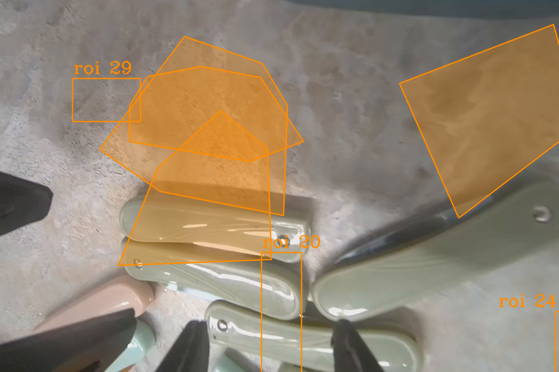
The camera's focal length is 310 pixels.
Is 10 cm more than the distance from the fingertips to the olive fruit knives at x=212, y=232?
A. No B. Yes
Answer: B
